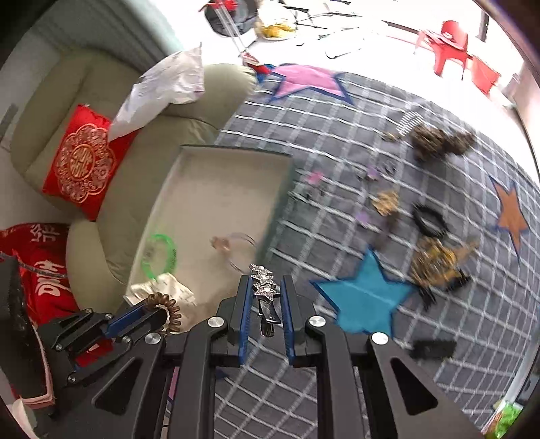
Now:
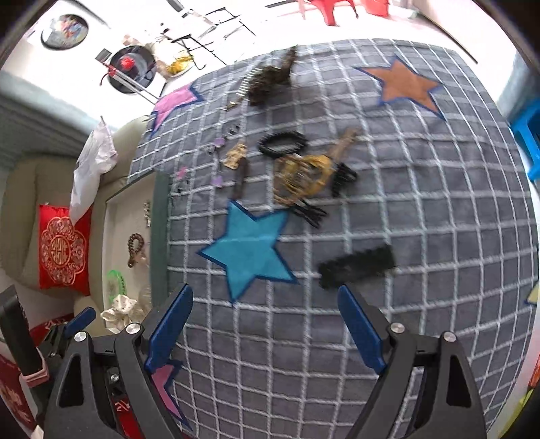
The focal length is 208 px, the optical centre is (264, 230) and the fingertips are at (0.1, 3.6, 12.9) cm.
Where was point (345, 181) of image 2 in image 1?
[458, 284]
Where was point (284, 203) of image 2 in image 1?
[417, 281]
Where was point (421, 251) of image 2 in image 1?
[466, 351]
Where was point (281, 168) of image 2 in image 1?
[428, 248]
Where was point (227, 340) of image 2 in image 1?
[303, 374]
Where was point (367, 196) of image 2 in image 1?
[461, 300]
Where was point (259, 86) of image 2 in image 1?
[436, 149]
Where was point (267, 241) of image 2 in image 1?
[388, 306]
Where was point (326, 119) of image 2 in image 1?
[463, 218]
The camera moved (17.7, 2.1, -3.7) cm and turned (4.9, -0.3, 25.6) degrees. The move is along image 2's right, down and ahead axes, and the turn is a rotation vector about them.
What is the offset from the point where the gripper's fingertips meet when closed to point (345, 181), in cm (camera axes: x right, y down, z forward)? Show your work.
Match in image 1: (458, 284)
Lens distortion: too large to triangulate
Depth ≈ 20.4 cm
Right of the camera ≈ 8.6 cm
Down from the camera ≈ -5.2 cm
Offset = (right, down, depth) - fingertips = (8.6, -5.2, 20.4) - (0.1, 3.6, 12.9) = (8.5, -8.8, 7.5) cm
Between the fingers? no
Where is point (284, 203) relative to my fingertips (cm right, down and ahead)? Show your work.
Match in image 1: (417, 281)
Lens distortion: too large to triangulate
Depth ≈ 23.1 cm
Right of the camera = (x - centre x) * depth / focal length = (284 - 264) * 23.1 / 208 = 2.2 cm
Down from the camera = (y - centre y) * depth / focal length = (203 - 230) * 23.1 / 208 = -3.0 cm
Offset = (right, down, depth) - fingertips = (2.2, -3.0, 23.1) - (0.1, 3.6, 12.9) = (2.1, -6.6, 10.2) cm
Between the fingers? no
